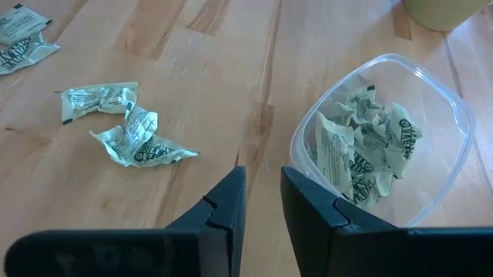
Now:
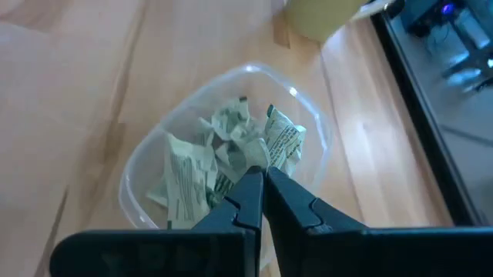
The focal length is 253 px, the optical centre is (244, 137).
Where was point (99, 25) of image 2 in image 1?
[248, 28]
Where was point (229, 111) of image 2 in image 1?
[358, 99]
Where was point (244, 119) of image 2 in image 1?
[372, 106]
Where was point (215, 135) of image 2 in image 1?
[351, 118]
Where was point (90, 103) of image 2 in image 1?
[247, 89]
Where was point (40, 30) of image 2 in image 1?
[210, 34]
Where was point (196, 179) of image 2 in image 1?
[344, 151]
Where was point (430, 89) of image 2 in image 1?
out of view
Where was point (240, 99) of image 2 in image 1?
[368, 88]
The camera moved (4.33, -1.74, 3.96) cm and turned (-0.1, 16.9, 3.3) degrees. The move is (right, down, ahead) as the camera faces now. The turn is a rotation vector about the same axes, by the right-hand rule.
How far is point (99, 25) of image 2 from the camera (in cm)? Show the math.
Same point in image 1: (248, 28)
Lens distortion: small
With the camera's turn undone = (248, 28) rotated by (0.1, -16.9, -3.3) degrees = (165, 25)
Parallax in x = 165 - 99 = 66 px
Pixels from centre = 165 - 244 = -79 px
Depth = (focal length * move right - pixels from centre * move ahead) / parallax = (253 * 4.33 - (-79) * 3.96) / 66 = (1095.49 - (-312.84)) / 66 = 1408.33 / 66 = 21.3 cm
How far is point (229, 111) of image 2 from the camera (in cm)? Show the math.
Same point in image 1: (358, 99)
Lens distortion: small
With the camera's turn undone = (358, 99) rotated by (0.1, -16.9, -3.3) degrees = (275, 98)
Parallax in x = 275 - 229 = 46 px
Pixels from centre = 275 - 244 = 31 px
Depth = (focal length * move right - pixels from centre * move ahead) / parallax = (253 * 4.33 - 31 * 3.96) / 46 = (1095.49 - 122.76) / 46 = 972.73 / 46 = 21.1 cm
